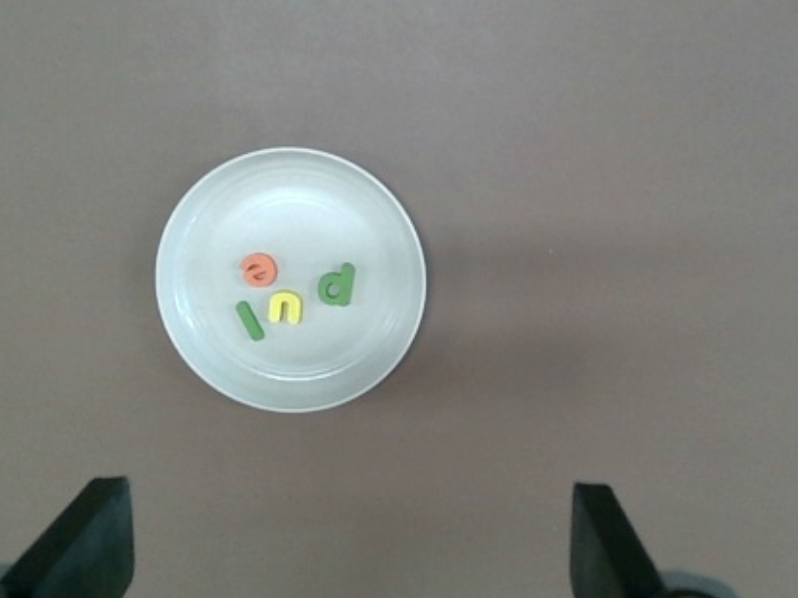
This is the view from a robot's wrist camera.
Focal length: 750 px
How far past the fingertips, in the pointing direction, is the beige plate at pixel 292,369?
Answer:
Looks like 399 mm.
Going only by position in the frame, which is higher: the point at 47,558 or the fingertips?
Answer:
The fingertips are higher in the frame.
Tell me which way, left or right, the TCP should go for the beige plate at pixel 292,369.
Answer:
Hmm, left.
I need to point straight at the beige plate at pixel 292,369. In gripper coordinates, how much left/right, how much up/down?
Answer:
You'd move 74 mm to the left and 96 mm down.
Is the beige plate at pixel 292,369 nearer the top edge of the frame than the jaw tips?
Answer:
Yes.
